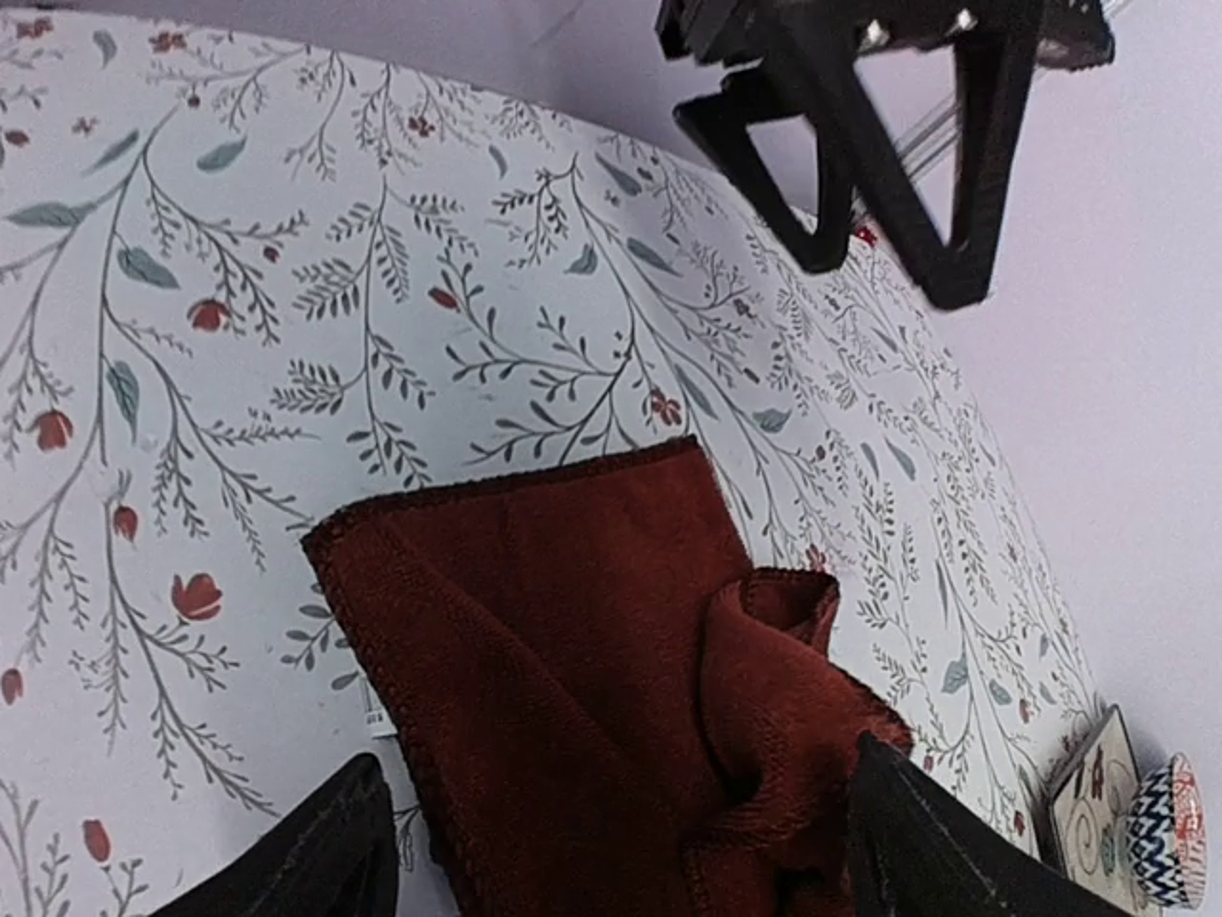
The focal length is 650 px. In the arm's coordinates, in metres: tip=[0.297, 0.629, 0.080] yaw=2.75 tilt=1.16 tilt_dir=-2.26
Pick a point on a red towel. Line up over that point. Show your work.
Red towel: at (621, 707)
Where the gripper would land: (482, 808)
Error right in the picture ≈ 0.038 m
Error up in the picture ≈ 0.030 m
Picture right, in the arm's axes = (cos(yaw), sin(yaw)) = (cos(2.75), sin(2.75)) = (-0.924, 0.382)
Picture up, in the arm's axes = (-sin(yaw), cos(yaw)) = (-0.382, -0.924)
Move = error right · picture right + error up · picture up = 0.038 · (-0.924, 0.382) + 0.030 · (-0.382, -0.924) = (-0.047, -0.013) m
Target = tip + move = (0.297, 0.629) + (-0.047, -0.013) = (0.250, 0.616) m
Length of the move = √((-0.047)² + (-0.013)²) = 0.049 m
Already lined up (within 0.02 m)? 0.049 ≥ 0.02, so no
